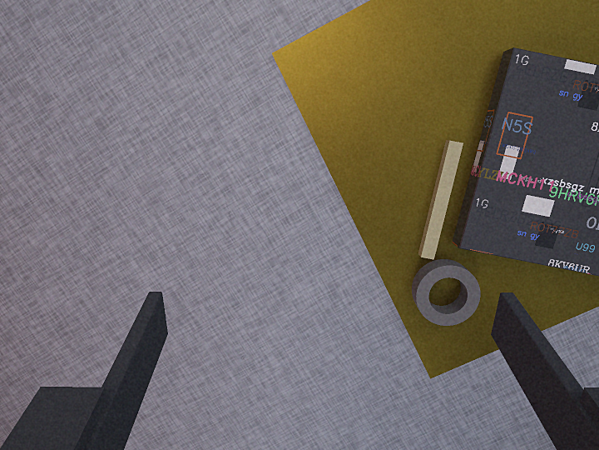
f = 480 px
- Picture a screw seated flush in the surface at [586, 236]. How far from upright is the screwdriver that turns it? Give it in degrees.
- About 0 degrees.
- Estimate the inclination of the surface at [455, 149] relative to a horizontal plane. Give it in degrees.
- About 0 degrees.
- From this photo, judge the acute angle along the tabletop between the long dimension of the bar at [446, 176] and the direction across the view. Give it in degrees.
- About 79 degrees.
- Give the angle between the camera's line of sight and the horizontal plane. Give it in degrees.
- About 78 degrees.
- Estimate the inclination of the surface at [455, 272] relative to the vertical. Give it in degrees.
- About 90 degrees.
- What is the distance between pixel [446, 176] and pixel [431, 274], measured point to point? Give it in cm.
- About 8 cm.
